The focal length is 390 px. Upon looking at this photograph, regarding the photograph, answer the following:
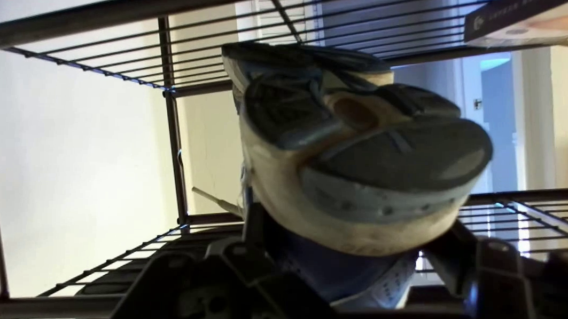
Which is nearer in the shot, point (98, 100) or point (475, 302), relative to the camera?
point (475, 302)

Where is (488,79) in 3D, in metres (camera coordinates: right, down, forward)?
(1.184, -0.465, 2.324)

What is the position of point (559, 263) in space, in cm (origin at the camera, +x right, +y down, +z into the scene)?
(7.9, 3.0, 11.4)

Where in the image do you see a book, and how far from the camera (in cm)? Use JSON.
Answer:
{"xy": [543, 19], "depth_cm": 23.7}

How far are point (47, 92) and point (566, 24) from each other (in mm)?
783

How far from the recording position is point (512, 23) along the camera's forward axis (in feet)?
0.82

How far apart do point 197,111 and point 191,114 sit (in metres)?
0.02

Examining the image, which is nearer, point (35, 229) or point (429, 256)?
point (429, 256)

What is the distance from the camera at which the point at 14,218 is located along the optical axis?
2.097ft

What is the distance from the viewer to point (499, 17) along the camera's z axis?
0.27 m

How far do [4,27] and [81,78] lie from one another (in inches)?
25.50

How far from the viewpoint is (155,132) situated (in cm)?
113.8

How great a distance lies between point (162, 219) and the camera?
1160mm

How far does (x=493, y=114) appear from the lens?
7.475ft

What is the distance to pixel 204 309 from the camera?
0.11 meters

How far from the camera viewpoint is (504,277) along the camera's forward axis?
98 mm

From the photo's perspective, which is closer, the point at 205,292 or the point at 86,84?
the point at 205,292

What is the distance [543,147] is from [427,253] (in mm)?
1400
